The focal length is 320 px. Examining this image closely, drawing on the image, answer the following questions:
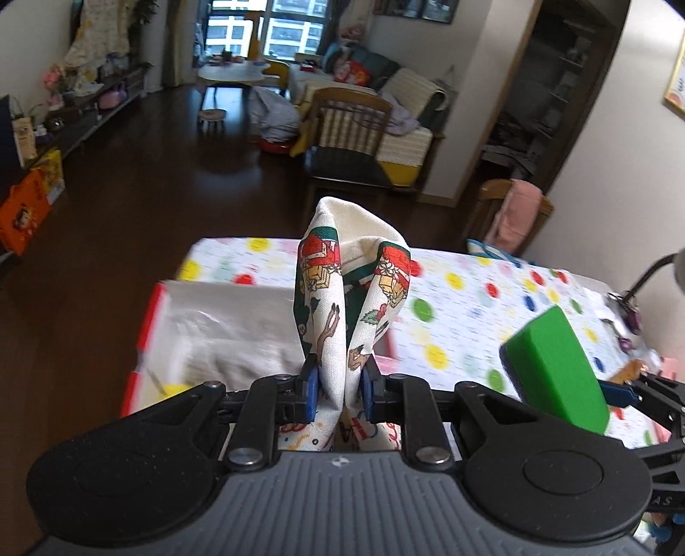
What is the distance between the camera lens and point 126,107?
2715 millimetres

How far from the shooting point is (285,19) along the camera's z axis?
328.7 centimetres

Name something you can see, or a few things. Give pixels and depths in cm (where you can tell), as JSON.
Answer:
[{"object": "dotted tablecloth", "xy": [466, 299], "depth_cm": 58.6}, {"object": "folded holiday-print cloth", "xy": [342, 294], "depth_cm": 13.6}, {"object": "window", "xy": [274, 30]}]

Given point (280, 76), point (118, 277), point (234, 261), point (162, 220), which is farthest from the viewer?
point (280, 76)

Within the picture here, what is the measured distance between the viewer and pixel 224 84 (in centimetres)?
262.9

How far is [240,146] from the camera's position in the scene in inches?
92.68

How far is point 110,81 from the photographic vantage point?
2.100 metres

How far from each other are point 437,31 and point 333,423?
2.684 meters

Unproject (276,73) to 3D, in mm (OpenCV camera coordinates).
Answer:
(-837, -2832, 3536)

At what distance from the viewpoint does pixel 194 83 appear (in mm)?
3526

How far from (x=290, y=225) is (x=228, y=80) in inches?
69.77

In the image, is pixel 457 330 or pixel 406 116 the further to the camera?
pixel 406 116

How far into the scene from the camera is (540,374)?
17.0 centimetres

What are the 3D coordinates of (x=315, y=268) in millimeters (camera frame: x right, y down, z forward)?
(-10, -8, 140)

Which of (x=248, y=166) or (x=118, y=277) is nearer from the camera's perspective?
(x=118, y=277)

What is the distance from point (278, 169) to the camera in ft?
7.203

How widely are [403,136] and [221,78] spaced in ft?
6.200

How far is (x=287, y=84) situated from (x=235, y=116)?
1236mm
